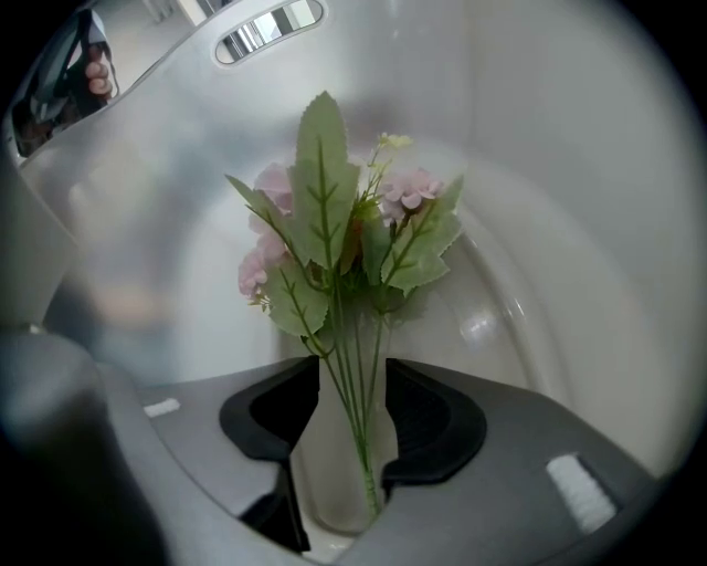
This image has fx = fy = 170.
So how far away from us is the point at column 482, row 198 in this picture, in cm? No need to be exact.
17 cm
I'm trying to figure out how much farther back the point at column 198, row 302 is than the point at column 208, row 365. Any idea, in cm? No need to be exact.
5 cm
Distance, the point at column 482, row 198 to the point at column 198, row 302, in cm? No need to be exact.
45 cm
